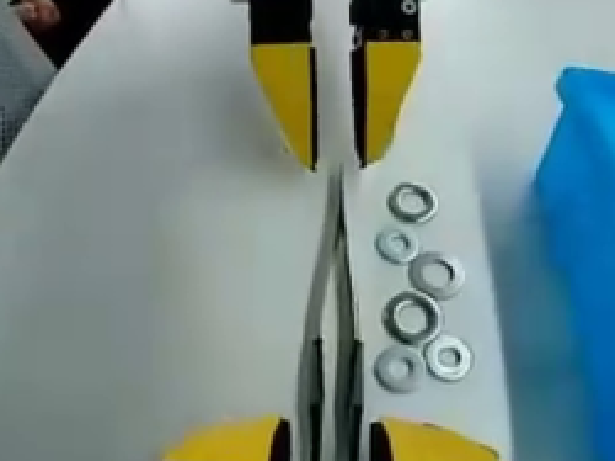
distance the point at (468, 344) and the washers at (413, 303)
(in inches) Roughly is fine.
about 1 in
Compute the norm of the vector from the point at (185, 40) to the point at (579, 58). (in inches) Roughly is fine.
about 10 in
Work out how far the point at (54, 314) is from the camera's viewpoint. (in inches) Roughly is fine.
about 6 in
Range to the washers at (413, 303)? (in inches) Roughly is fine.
about 6 in
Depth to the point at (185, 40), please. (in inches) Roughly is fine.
about 10 in
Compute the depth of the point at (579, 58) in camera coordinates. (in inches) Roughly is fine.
about 10 in
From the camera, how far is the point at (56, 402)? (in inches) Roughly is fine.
about 5 in
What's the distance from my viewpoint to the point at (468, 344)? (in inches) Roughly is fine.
about 6 in
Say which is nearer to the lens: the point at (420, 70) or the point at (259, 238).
the point at (259, 238)
